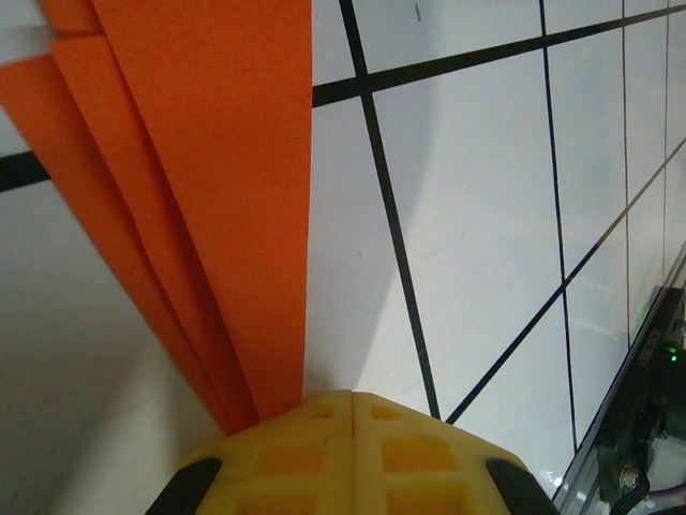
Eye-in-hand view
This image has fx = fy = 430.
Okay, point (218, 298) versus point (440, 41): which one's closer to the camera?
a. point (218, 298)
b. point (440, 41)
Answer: a
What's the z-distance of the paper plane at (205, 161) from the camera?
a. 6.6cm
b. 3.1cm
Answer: a
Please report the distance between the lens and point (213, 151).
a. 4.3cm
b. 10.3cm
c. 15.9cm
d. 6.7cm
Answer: d
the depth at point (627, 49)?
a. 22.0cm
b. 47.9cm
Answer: a
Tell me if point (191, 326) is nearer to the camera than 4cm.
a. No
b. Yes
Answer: a
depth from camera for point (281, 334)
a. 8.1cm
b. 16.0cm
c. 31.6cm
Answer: a
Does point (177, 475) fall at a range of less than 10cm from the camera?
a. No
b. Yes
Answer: b
